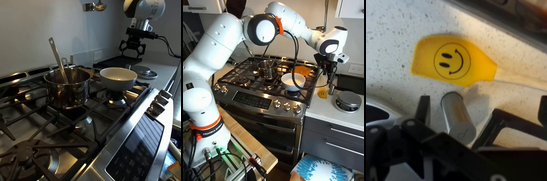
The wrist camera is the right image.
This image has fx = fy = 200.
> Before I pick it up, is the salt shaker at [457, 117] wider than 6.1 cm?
no
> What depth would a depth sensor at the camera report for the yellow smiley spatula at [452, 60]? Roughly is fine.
27 cm
